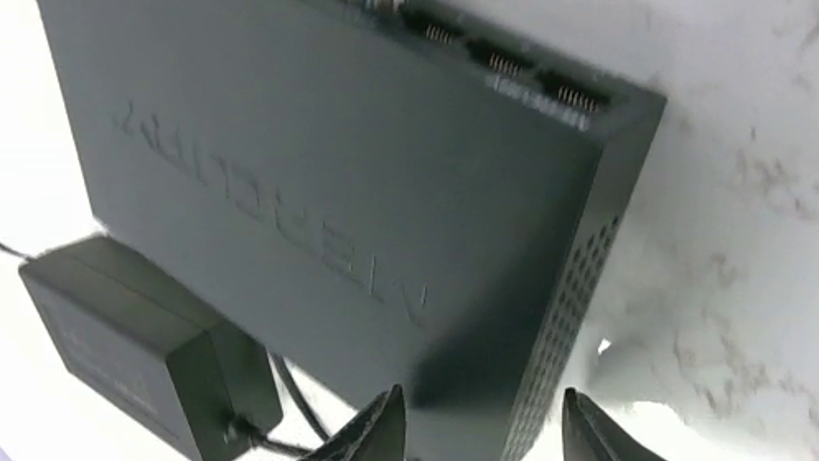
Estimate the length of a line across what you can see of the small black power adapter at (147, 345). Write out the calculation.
Real size ≈ 11.6 cm
Opposite edges: (35, 261), (264, 432)
Apparent size = √((264 − 35)² + (432 − 261)²) = 286 px
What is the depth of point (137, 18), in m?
0.14
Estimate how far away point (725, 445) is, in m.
0.14
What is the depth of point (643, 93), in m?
0.11
